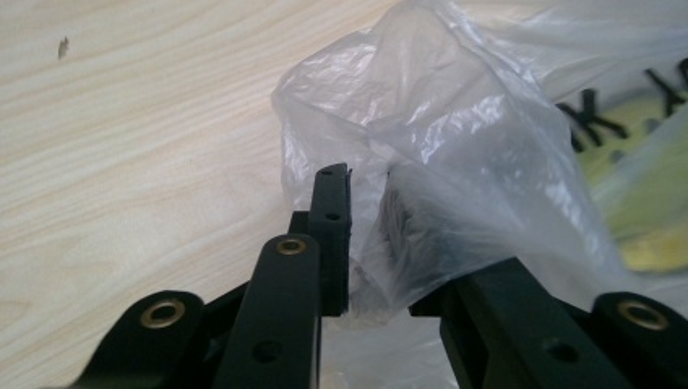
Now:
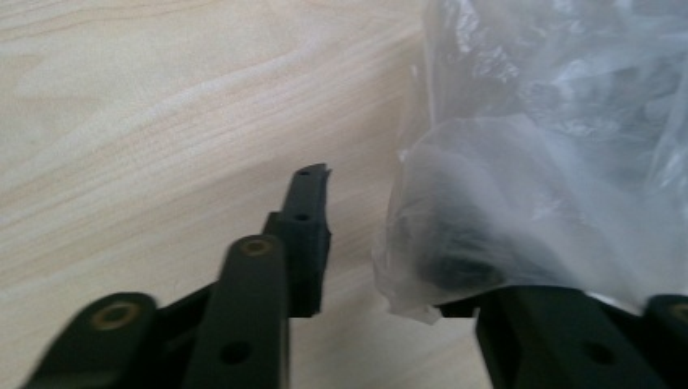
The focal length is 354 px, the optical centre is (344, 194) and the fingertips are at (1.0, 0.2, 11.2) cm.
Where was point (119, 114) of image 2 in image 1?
[129, 271]
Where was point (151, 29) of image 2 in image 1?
[155, 212]
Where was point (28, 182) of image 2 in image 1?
[62, 327]
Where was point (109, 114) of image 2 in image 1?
[122, 272]
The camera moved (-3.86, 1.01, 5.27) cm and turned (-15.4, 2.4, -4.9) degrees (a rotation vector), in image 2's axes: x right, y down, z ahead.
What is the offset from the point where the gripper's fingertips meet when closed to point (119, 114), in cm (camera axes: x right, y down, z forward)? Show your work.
Same point in image 1: (129, 271)
Lens distortion: small
Without the rotation = (129, 271) rotated by (15.4, -2.4, 4.9) degrees = (110, 156)
Parallax in y = 156 - 114 = 42 px
Pixels from centre = 156 - 194 = -38 px
Depth = (focal length * move down - pixels from centre * move ahead) / parallax = (354 * 1.01 - (-38) * 5.27) / 42 = (357.54 - (-200.26)) / 42 = 557.8 / 42 = 13.3 cm
Right of the camera ≈ -8.6 cm
Down from the camera ≈ -3.1 cm
Offset = (right, down, depth) - fingertips = (-8.6, -3.1, 13.3) - (1.0, 0.2, 11.2) = (-9.6, -3.3, 2.1) cm
Would the fingertips close on that exact spot? no
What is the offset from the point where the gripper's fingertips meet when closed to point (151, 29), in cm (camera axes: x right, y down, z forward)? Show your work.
Same point in image 1: (155, 212)
Lens distortion: small
Without the rotation = (155, 212) rotated by (15.4, -2.4, 4.9) degrees = (133, 97)
Parallax in y = 97 - 29 = 68 px
Pixels from centre = 97 - 194 = -97 px
Depth = (focal length * move down - pixels from centre * move ahead) / parallax = (354 * 1.01 - (-97) * 5.27) / 68 = (357.54 - (-511.19)) / 68 = 868.73 / 68 = 12.8 cm
Right of the camera = (x - centre x) * depth / focal length = (151 - 344) * 12.8 / 354 = -7.0 cm
Down from the camera = (y - centre y) * depth / focal length = (29 - 194) * 12.8 / 354 = -6.0 cm
Offset = (right, down, depth) - fingertips = (-7.0, -6.0, 12.8) - (1.0, 0.2, 11.2) = (-8.0, -6.2, 1.6) cm
Would the fingertips close on that exact spot? no
